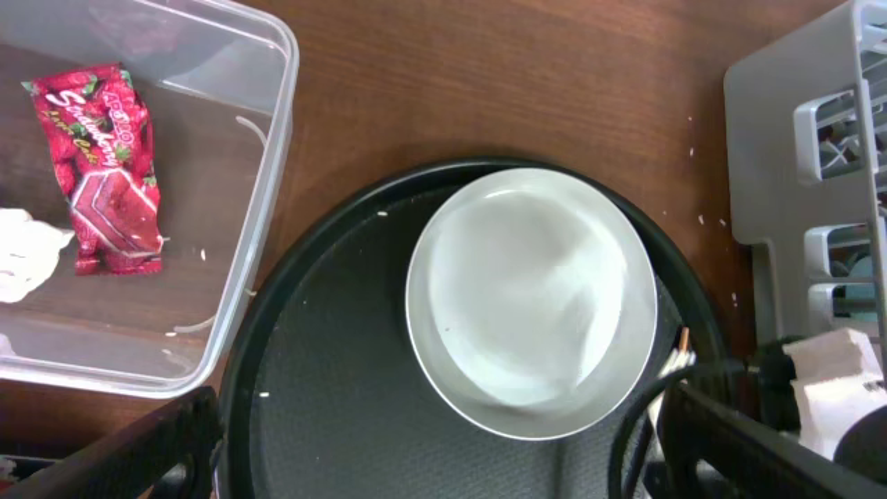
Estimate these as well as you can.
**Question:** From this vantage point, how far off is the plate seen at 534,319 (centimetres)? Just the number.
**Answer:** 32.9

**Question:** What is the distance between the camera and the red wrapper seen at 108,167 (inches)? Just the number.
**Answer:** 10.8

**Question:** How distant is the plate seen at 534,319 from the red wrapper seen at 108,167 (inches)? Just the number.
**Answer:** 11.6

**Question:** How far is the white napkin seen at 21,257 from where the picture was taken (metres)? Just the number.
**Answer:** 0.253

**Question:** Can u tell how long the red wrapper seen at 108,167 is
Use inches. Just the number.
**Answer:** 5.1

